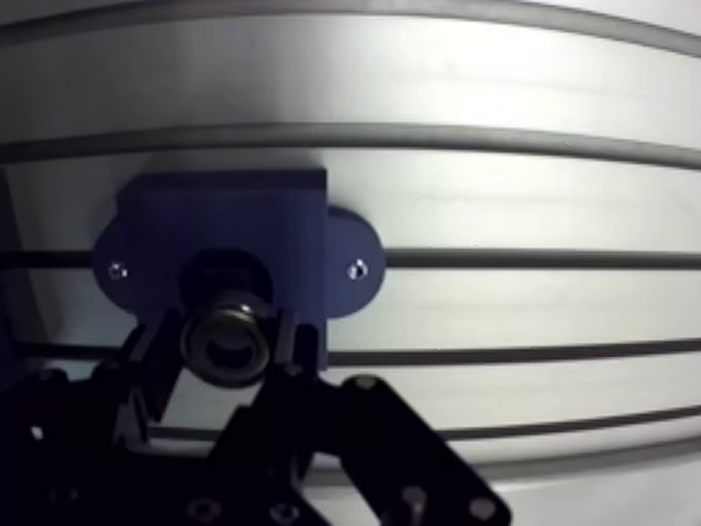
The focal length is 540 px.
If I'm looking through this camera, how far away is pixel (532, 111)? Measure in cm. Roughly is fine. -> The estimated depth of pixel (532, 111) from the camera is 19 cm.
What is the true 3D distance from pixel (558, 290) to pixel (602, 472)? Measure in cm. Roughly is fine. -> The distance separating pixel (558, 290) and pixel (602, 472) is roughly 13 cm.
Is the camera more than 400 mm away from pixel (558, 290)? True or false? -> false
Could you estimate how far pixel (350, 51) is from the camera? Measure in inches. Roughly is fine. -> From the viewpoint of this photo, pixel (350, 51) is 7 in away.
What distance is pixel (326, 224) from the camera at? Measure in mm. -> Along the camera's viewing axis, pixel (326, 224) is 185 mm out.
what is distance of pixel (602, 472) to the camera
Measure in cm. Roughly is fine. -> Pixel (602, 472) has a depth from the camera of 27 cm.
